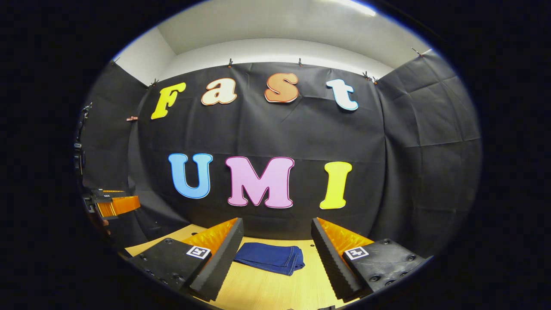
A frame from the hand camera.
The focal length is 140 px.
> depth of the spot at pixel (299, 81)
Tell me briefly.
The z-distance from the camera to the spot at pixel (299, 81) is 74.6 cm.
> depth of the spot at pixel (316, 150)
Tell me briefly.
The z-distance from the camera to the spot at pixel (316, 150) is 71.7 cm.
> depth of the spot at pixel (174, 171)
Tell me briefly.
The z-distance from the camera to the spot at pixel (174, 171) is 73.5 cm.
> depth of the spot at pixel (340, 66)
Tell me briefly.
The z-distance from the camera to the spot at pixel (340, 66) is 80.2 cm.
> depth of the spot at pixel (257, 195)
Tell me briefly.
The z-distance from the camera to the spot at pixel (257, 195) is 71.7 cm.
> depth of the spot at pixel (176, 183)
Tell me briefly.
The z-distance from the camera to the spot at pixel (176, 183) is 73.4 cm.
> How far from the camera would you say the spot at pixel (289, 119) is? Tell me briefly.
From the viewpoint of this photo, the spot at pixel (289, 119) is 72.5 cm away.
